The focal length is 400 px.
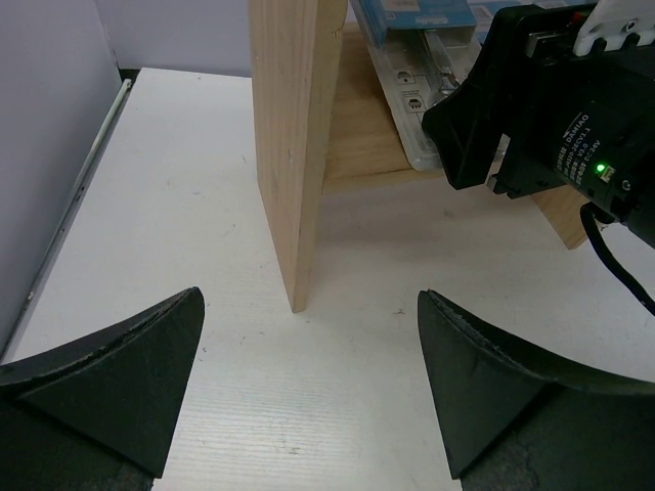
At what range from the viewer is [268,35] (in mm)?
283

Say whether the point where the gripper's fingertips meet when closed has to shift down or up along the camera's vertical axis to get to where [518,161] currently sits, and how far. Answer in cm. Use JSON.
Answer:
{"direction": "up", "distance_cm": 6.4}

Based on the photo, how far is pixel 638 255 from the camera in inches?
21.47

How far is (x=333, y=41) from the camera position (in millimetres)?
187

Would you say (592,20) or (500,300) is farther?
(500,300)

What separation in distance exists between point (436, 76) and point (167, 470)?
1.332 feet

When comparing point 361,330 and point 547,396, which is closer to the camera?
point 547,396

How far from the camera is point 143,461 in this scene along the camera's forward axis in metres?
0.100

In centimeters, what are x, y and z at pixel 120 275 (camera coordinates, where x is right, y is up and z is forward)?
(-23.3, -2.9, 45.4)

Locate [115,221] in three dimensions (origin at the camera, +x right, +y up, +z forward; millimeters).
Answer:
(-259, 35, 492)

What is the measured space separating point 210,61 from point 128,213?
0.304m

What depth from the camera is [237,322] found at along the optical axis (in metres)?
0.438

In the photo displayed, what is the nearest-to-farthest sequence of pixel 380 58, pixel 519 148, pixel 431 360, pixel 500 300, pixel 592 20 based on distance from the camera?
pixel 431 360
pixel 592 20
pixel 519 148
pixel 380 58
pixel 500 300

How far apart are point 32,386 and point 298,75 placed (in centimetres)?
20.2

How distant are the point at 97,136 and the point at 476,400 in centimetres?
66.1

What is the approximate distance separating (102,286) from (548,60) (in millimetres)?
455

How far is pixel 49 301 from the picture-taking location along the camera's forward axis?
42.9 cm

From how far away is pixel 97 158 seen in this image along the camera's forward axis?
1.833 feet

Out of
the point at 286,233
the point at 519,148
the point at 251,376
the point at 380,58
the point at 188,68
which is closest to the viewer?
the point at 519,148

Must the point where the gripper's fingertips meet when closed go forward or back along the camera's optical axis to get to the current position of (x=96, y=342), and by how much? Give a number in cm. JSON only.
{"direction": "back", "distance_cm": 5.7}

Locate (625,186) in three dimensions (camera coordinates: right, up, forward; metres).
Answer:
(0.125, 0.026, 0.166)

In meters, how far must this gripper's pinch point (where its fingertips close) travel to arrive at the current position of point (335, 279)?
0.331

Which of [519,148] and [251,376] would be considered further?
[251,376]

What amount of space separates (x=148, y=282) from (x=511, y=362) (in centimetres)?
44.1

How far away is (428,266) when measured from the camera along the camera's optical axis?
502 mm

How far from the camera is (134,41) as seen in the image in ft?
2.034

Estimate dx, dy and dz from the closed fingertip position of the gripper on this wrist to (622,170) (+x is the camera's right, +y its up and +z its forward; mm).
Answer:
(129, 50, 16)
